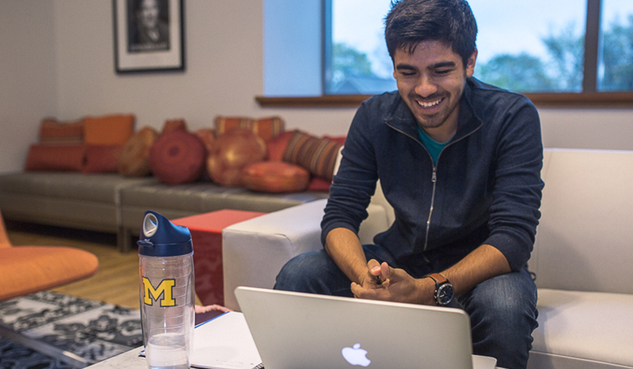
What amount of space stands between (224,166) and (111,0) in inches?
81.9

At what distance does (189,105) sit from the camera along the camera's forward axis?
419cm

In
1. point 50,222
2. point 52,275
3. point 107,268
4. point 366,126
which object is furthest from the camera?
point 50,222

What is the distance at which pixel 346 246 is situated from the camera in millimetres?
1306

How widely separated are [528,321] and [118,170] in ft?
11.4

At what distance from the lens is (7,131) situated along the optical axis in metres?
4.55

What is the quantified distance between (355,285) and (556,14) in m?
2.62

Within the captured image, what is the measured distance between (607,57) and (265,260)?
2.39m

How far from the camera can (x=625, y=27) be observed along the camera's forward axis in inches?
114

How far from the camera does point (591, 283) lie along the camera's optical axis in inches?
60.1

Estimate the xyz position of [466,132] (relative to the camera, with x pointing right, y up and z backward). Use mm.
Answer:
(365, 126, -1330)

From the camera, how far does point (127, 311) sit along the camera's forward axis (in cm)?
242

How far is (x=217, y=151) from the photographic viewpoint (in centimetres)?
346

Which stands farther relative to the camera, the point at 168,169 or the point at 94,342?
the point at 168,169

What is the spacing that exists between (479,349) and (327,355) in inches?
18.5

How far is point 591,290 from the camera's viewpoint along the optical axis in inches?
60.3

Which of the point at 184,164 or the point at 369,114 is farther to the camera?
the point at 184,164

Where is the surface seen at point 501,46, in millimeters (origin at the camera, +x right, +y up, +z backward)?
(1097, 819, -3238)

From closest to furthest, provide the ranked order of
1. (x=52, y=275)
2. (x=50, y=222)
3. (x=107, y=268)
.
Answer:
(x=52, y=275) → (x=107, y=268) → (x=50, y=222)

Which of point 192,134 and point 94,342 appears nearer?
point 94,342

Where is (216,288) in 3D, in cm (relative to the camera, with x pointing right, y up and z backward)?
(-33, -34, -178)

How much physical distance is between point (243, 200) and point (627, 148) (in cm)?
197

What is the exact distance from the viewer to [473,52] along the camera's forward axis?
4.33 feet
